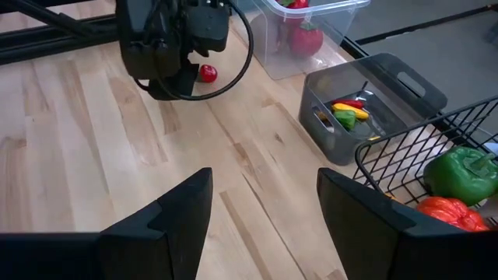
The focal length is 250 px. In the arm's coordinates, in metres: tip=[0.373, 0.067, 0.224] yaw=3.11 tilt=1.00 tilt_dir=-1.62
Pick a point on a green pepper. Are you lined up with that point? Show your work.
Green pepper: pixel (461, 173)
Spot straight below the gripper: (250, 272)
Offset right in the picture ≈ 0.265 m
Offset up in the picture ≈ 0.104 m
Picture right, in the arm's axes = (cos(yaw), sin(yaw)) = (cos(3.11), sin(3.11)) = (-1.000, 0.032)
Picture up, in the arm's axes = (-sin(yaw), cos(yaw)) = (-0.032, -1.000)
Move = offset right * picture right + offset up * picture up = 0.265 * (-1.000, 0.032) + 0.104 * (-0.032, -1.000) = (-0.268, -0.096) m
Target = tip + move = (0.373, 0.067) + (-0.268, -0.096) = (0.105, -0.029) m
Length of the move = sqrt((-0.268)^2 + (-0.096)^2) = 0.285 m
Lined up (within 0.02 m)? 0.285 >= 0.02, so no
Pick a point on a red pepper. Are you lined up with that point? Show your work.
Red pepper: pixel (447, 209)
Spot straight below the gripper: (250, 272)
Offset right in the picture ≈ 0.233 m
Offset up in the picture ≈ 0.061 m
Picture right, in the arm's axes = (cos(yaw), sin(yaw)) = (cos(3.11), sin(3.11)) = (-1.000, 0.032)
Picture up, in the arm's axes = (-sin(yaw), cos(yaw)) = (-0.032, -1.000)
Move = offset right * picture right + offset up * picture up = 0.233 * (-1.000, 0.032) + 0.061 * (-0.032, -1.000) = (-0.235, -0.054) m
Target = tip + move = (0.373, 0.067) + (-0.235, -0.054) = (0.138, 0.013) m
Length of the move = sqrt((-0.235)^2 + (-0.054)^2) = 0.241 m
Lined up (within 0.02 m)? 0.241 >= 0.02, so no
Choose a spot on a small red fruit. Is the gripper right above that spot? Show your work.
Small red fruit: pixel (208, 73)
Spot straight below the gripper: (250, 272)
Offset right in the picture ≈ -0.078 m
Offset up in the picture ≈ 0.325 m
Picture right, in the arm's axes = (cos(yaw), sin(yaw)) = (cos(3.11), sin(3.11)) = (-1.000, 0.032)
Picture up, in the arm's axes = (-sin(yaw), cos(yaw)) = (-0.032, -1.000)
Move = offset right * picture right + offset up * picture up = -0.078 * (-1.000, 0.032) + 0.325 * (-0.032, -1.000) = (0.068, -0.327) m
Target = tip + move = (0.373, 0.067) + (0.068, -0.327) = (0.441, -0.260) m
Length of the move = sqrt(0.068^2 + (-0.327)^2) = 0.334 m
Lined up (within 0.02 m)? 0.334 >= 0.02, so no
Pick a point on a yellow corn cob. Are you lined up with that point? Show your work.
Yellow corn cob: pixel (339, 107)
Spot straight below the gripper: (250, 272)
Offset right in the picture ≈ 0.156 m
Offset up in the picture ≈ 0.258 m
Picture right, in the arm's axes = (cos(yaw), sin(yaw)) = (cos(3.11), sin(3.11)) = (-1.000, 0.032)
Picture up, in the arm's axes = (-sin(yaw), cos(yaw)) = (-0.032, -1.000)
Move = offset right * picture right + offset up * picture up = 0.156 * (-1.000, 0.032) + 0.258 * (-0.032, -1.000) = (-0.164, -0.253) m
Target = tip + move = (0.373, 0.067) + (-0.164, -0.253) = (0.209, -0.186) m
Length of the move = sqrt((-0.164)^2 + (-0.253)^2) = 0.302 m
Lined up (within 0.02 m)? 0.302 >= 0.02, so no
